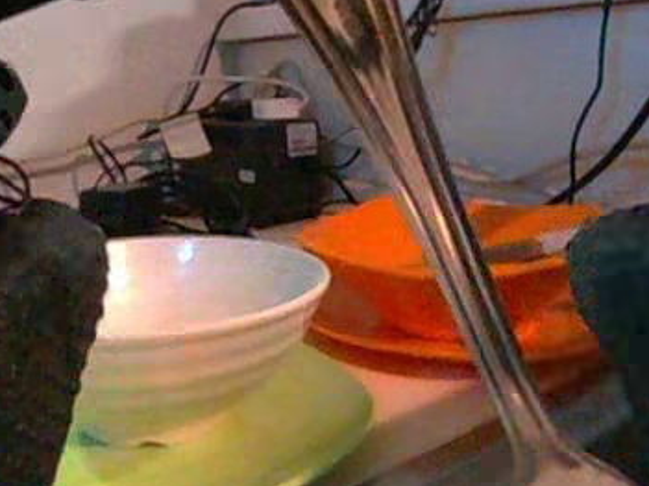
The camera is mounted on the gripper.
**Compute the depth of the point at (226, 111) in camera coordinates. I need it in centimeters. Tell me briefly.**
The camera sees the point at (226, 111) at a depth of 77.3 centimeters.

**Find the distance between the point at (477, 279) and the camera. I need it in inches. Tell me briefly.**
The point at (477, 279) sits 4.4 inches from the camera.

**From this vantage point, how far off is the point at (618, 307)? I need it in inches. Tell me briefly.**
The camera is separated from the point at (618, 307) by 3.7 inches.

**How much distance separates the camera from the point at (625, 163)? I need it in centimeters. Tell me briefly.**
The z-distance from the camera to the point at (625, 163) is 52.2 centimeters.

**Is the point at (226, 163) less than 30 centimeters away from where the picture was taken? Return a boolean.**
false

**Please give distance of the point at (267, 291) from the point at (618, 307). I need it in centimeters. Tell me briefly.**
distance from the point at (267, 291) to the point at (618, 307) is roughly 27.1 centimeters

